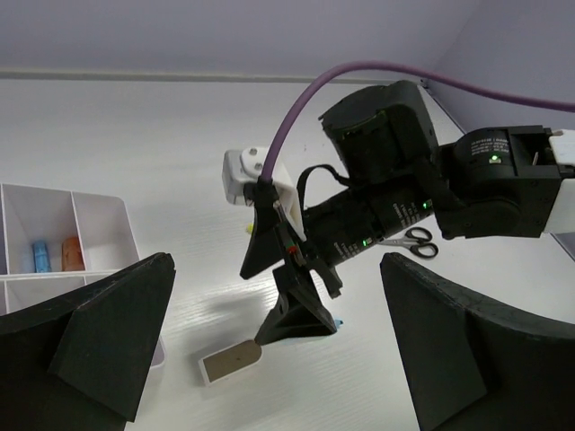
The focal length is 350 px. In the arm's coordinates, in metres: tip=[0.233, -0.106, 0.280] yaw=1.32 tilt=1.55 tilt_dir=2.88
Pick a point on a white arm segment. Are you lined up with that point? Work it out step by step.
White arm segment: at (243, 165)
Spot straight below the gripper: (205, 395)
Offset right in the image ~ -0.012 m (measured in the arm's xy plane; from this camera angle, the point appears right of the landing spot)
Offset up in the image ~ 0.106 m
Image right, in the arm's axes = (cos(yaw), sin(yaw)) = (cos(1.32), sin(1.32)) = (0.248, 0.969)
Image up, in the arm's axes = (-sin(yaw), cos(yaw)) = (-0.969, 0.248)
Move = offset right * image right + offset up * image up = -0.012 * (0.248, 0.969) + 0.106 * (-0.969, 0.248) = (-0.106, 0.015) m
Goal = tip + move = (0.233, -0.106) + (-0.106, 0.015) = (0.127, -0.091) m
Length of the move = sqrt((-0.106)**2 + 0.015**2) = 0.107 m
Lined up (within 0.02 m)? 0.107 >= 0.02, so no
